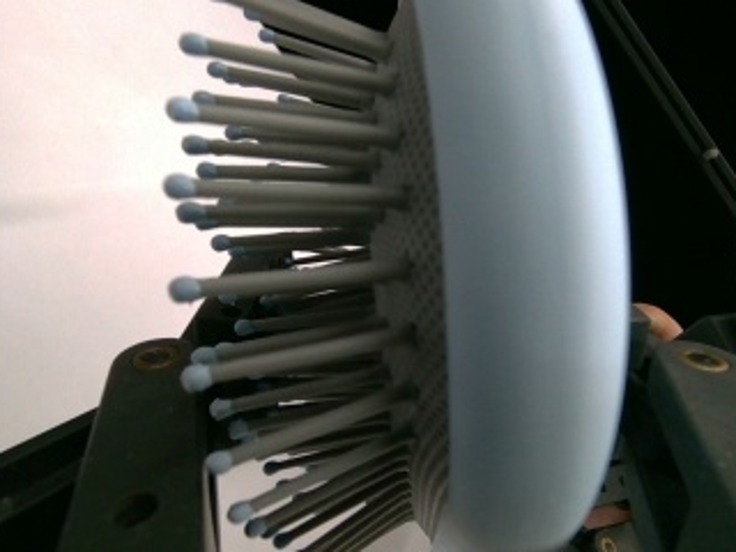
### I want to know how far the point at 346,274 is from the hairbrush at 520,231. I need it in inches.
1.1 inches.

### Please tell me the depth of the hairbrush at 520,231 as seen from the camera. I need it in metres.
0.050 metres.

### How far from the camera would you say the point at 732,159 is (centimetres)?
92.8 centimetres.

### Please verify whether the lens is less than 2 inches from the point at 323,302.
No.

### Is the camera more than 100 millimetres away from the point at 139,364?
No.

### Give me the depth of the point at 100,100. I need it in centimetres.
26.4 centimetres.

